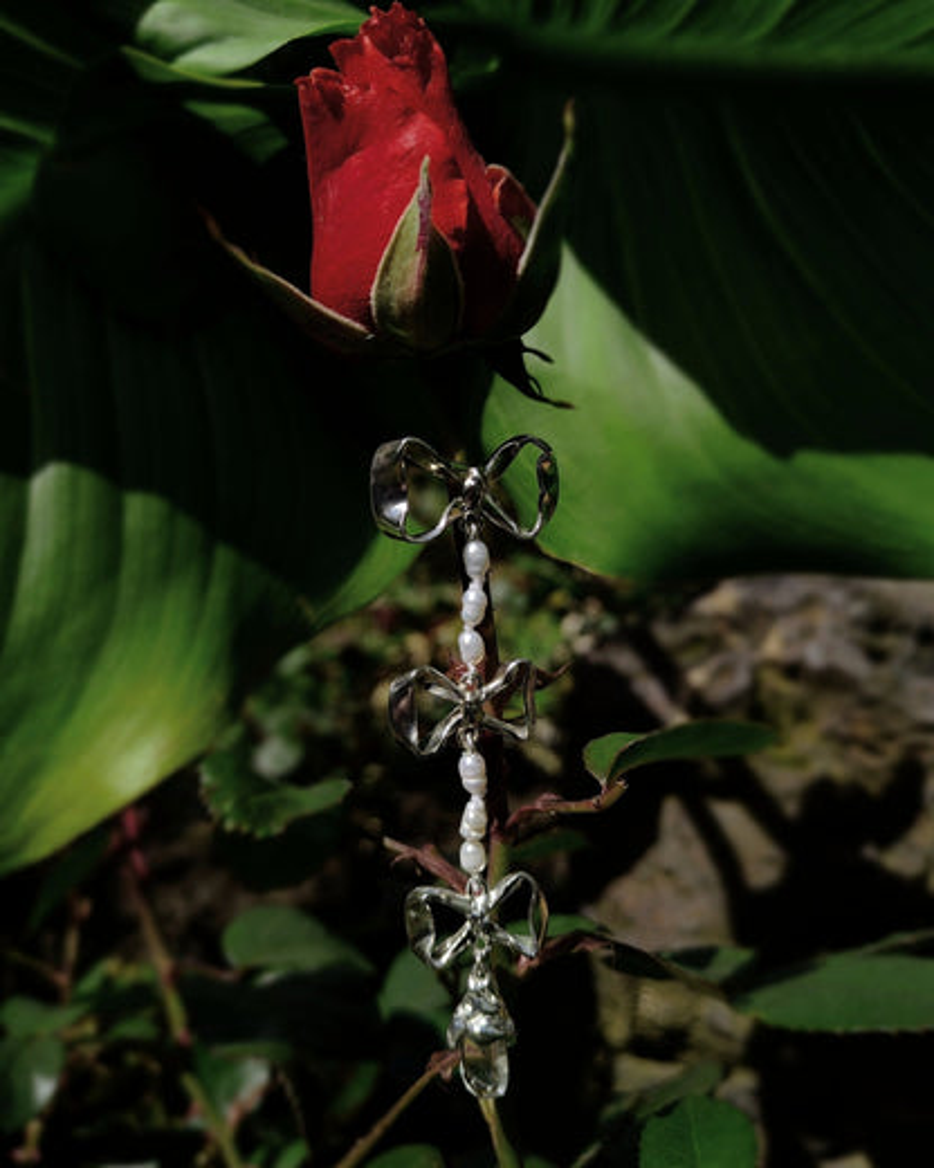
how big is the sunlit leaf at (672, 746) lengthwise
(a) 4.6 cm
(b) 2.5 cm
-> b
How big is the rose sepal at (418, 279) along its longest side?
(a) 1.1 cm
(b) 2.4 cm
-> b
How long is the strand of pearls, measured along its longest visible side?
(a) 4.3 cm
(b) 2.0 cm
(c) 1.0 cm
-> a
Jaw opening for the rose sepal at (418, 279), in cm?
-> 1.1 cm
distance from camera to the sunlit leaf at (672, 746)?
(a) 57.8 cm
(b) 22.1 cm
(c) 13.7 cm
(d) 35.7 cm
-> b
